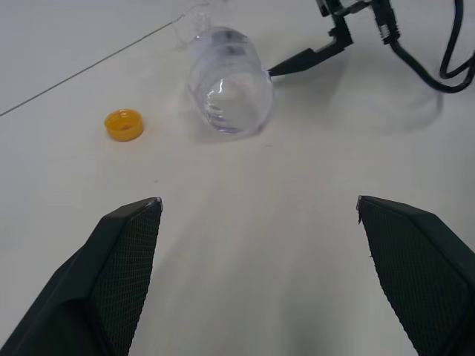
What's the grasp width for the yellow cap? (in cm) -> Around 3.0 centimeters.
